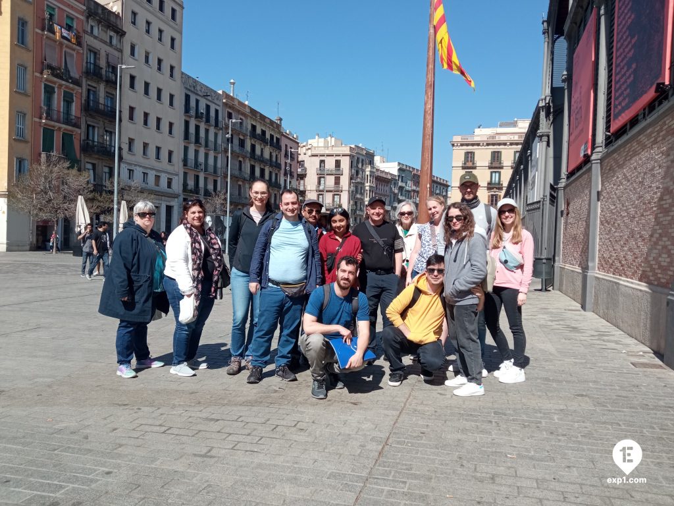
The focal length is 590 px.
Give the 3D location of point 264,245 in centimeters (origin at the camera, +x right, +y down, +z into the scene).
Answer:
(-71, -7, 571)

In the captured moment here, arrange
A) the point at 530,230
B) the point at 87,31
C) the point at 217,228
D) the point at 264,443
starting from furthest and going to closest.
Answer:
the point at 87,31
the point at 217,228
the point at 530,230
the point at 264,443

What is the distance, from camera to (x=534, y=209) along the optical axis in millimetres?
20406

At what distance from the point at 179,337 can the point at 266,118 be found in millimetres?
70920

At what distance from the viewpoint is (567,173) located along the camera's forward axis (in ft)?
56.2

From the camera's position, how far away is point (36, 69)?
38.8 meters

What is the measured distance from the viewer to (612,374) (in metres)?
6.25

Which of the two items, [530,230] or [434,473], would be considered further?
[530,230]

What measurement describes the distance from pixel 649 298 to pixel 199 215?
615 centimetres

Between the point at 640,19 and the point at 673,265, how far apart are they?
418 cm

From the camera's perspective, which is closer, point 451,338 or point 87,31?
point 451,338

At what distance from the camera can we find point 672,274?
7.41 meters

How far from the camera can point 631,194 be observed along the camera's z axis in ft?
32.0

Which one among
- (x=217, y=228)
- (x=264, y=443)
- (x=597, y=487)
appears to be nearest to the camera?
(x=597, y=487)

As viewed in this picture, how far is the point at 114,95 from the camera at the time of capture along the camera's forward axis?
46.2 metres

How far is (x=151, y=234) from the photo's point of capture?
6.20m

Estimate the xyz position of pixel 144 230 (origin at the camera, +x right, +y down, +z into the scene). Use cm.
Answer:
(-194, -23, 595)

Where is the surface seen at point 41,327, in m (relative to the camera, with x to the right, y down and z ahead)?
(-4.25, 1.06, 8.45)

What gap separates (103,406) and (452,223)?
3.39 metres

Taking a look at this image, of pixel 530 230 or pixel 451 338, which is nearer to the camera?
pixel 451 338

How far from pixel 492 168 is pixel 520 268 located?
7249 cm

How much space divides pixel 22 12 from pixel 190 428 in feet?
137

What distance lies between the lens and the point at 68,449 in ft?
12.3
